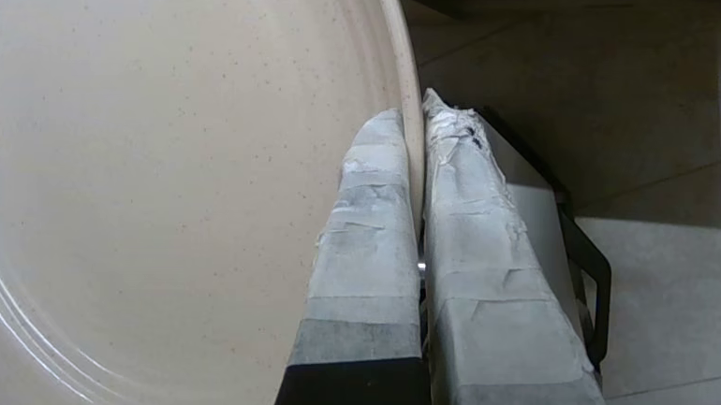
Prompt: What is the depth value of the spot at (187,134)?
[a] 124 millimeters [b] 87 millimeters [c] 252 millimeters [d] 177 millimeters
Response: [d] 177 millimeters

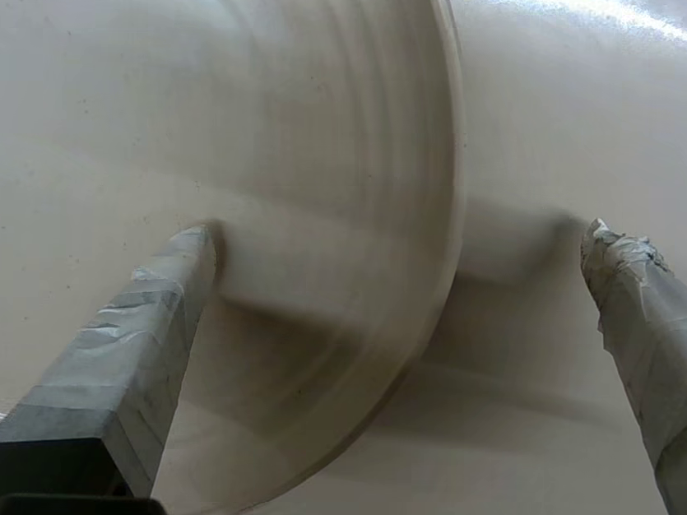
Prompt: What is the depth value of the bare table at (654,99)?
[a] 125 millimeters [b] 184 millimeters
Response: [a] 125 millimeters

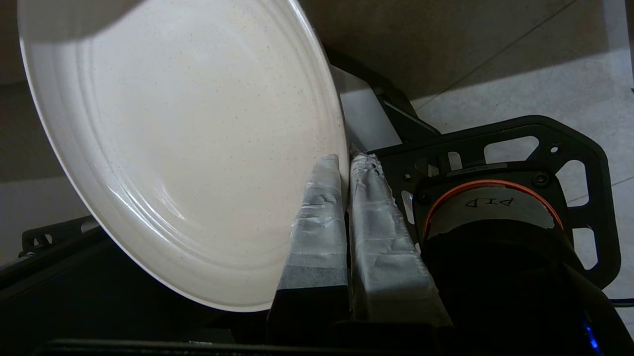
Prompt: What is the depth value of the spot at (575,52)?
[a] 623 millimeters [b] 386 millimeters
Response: [a] 623 millimeters

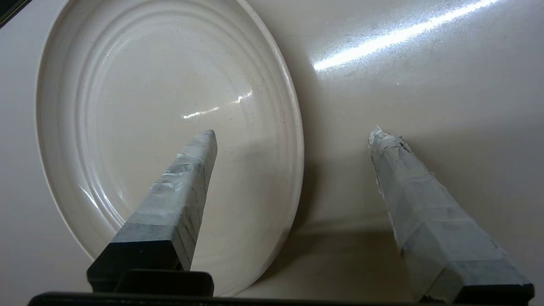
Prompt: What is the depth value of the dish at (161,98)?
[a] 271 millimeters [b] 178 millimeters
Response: [b] 178 millimeters

